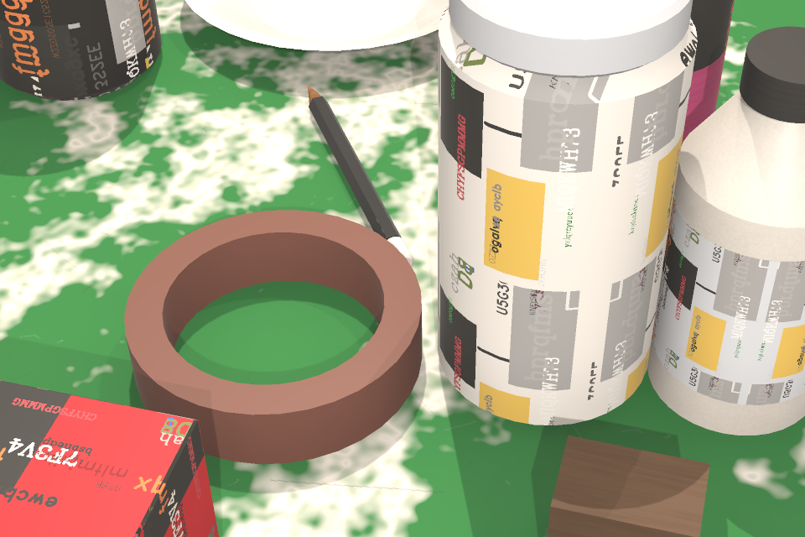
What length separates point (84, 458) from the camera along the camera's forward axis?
1.143ft

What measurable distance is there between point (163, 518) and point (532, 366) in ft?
0.427

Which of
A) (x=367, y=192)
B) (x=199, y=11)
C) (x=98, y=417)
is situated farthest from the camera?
(x=199, y=11)

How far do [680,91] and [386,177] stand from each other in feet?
0.649

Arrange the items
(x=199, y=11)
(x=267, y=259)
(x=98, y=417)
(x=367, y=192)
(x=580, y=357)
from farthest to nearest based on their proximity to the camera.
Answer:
(x=199, y=11), (x=367, y=192), (x=267, y=259), (x=580, y=357), (x=98, y=417)

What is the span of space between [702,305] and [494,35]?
11.7 centimetres

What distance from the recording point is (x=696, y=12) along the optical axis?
16.35 inches

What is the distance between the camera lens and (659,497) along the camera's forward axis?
371 mm

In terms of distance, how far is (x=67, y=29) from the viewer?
21.98 inches

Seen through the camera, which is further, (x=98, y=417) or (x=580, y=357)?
(x=580, y=357)

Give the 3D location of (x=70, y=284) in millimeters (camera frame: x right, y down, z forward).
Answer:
(-125, 6, 498)

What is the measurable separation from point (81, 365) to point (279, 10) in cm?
23.8

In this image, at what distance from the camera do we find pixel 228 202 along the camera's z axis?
1.747 feet

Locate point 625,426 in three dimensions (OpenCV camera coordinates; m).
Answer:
(0.075, 0.053, 0.440)

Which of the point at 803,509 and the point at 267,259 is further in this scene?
the point at 267,259

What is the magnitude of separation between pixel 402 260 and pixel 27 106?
215 mm

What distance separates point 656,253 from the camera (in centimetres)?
40.5

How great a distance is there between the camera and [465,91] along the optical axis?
0.364 meters

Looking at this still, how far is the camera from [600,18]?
1.124 feet

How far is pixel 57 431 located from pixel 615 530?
156 millimetres

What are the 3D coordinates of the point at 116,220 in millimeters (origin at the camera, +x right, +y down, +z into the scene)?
(-114, -19, 525)

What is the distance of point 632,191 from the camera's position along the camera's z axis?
374mm
